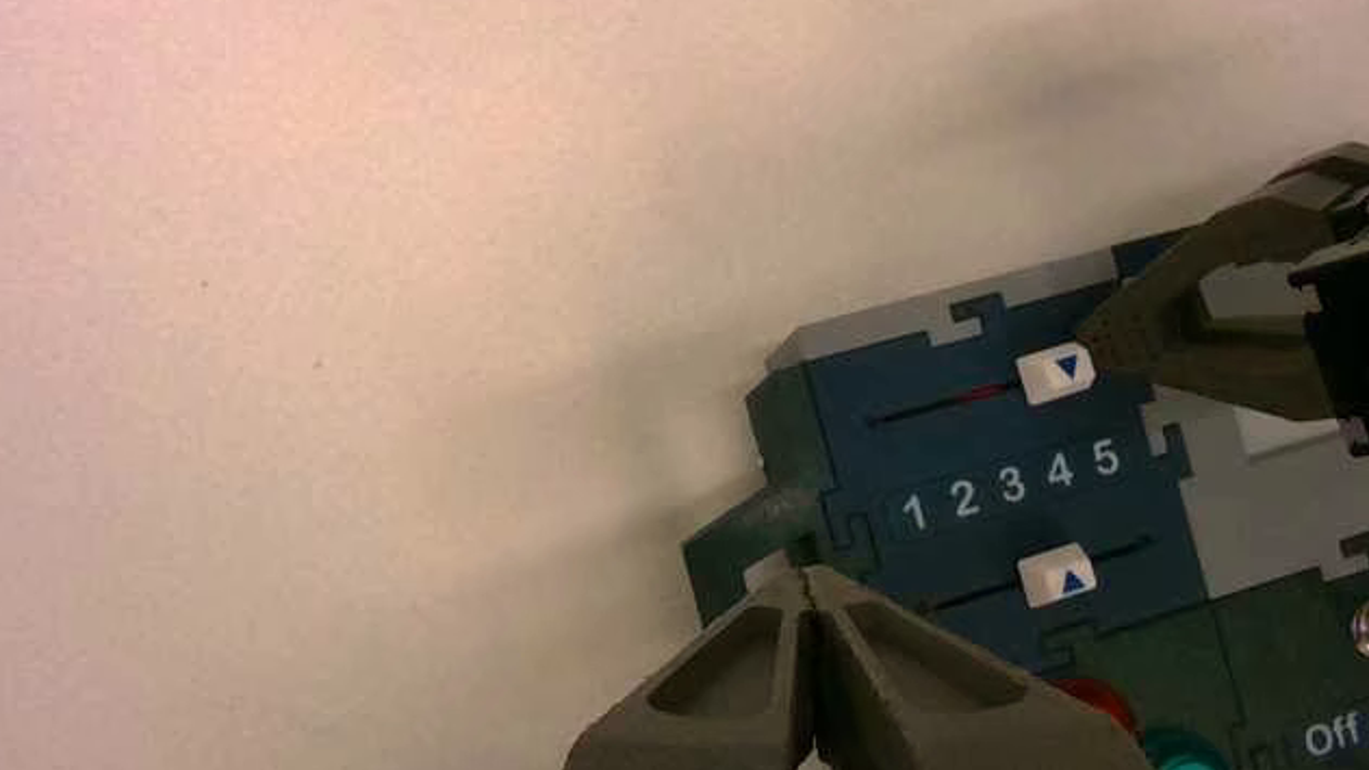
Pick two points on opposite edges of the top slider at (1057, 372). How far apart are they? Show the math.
True size ≈ 2.1 cm
Edge pixels: (1020, 384), (1093, 362)
Size in the image = √((1093 − 1020)² + (384 − 362)²) = 76 px
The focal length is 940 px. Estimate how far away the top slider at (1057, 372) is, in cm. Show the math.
Distance from the camera = focal length × true size ÷ size in the image = 940 × 2.1 ÷ 76 = 26.0 cm
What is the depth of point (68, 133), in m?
0.335
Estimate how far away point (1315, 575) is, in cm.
28.3
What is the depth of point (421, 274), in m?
0.345
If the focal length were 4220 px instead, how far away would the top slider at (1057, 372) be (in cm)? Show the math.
Distance from the camera = focal length × true size ÷ size in the image = 4220 × 2.1 ÷ 76 = 116.6 cm
